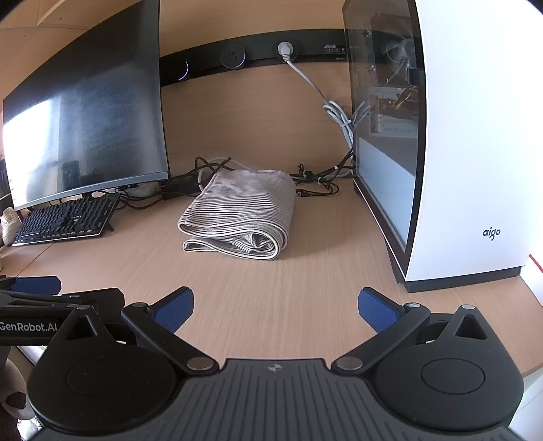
Prompt: Say the depth of point (233, 165).
Response: 23.8 inches

Prompt: Point (444, 131) — depth?
Response: 6.5 inches

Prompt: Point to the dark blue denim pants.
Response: not in this picture

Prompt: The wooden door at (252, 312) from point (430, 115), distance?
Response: not in this picture

